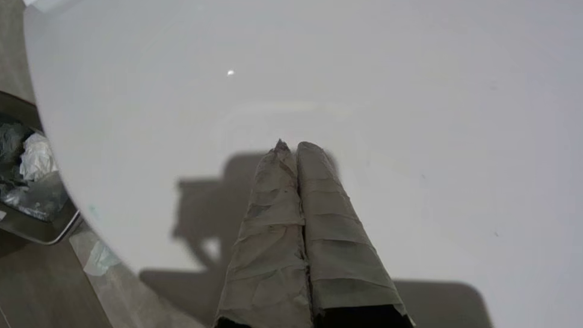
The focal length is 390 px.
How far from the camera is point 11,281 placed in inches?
23.08

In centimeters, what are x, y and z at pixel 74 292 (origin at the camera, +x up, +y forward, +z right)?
(-26.2, 74.2, -44.1)

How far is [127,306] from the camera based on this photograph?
81.8 centimetres

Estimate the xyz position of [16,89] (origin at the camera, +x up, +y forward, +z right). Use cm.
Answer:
(16.5, 80.9, -60.5)

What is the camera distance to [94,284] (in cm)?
81.3

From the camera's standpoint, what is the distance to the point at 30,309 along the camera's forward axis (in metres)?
0.60

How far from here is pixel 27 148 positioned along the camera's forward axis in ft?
2.18

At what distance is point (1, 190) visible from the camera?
55.6 cm

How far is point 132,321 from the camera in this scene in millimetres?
818

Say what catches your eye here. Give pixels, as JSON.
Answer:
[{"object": "glossy white toilet lid", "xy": [352, 77]}]

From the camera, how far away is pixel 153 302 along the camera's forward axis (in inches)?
32.35
